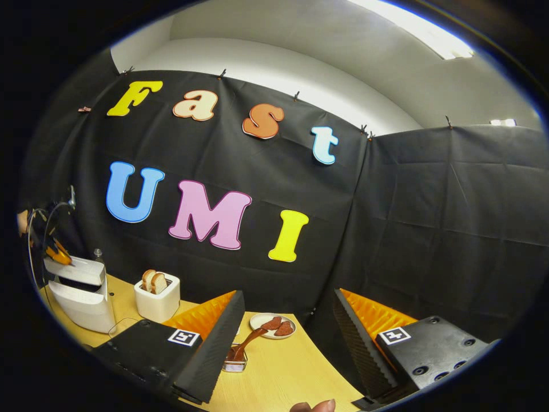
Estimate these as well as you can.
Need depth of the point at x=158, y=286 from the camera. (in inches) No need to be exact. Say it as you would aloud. nineteen inches
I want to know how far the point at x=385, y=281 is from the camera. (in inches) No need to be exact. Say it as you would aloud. twenty-seven inches
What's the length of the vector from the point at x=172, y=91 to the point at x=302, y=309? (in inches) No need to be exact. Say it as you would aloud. sixty-five inches
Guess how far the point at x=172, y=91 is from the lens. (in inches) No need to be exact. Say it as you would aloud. twenty-nine inches
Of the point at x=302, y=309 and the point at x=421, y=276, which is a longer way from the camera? the point at x=302, y=309
